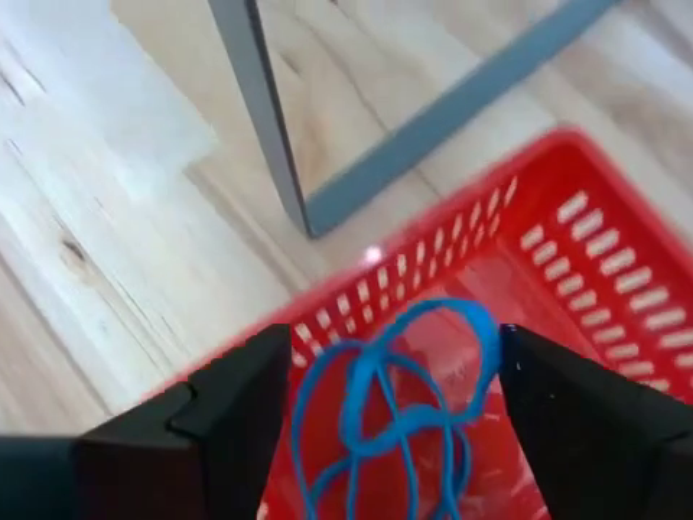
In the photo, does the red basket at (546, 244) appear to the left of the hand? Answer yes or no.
no
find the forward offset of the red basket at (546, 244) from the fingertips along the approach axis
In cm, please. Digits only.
6
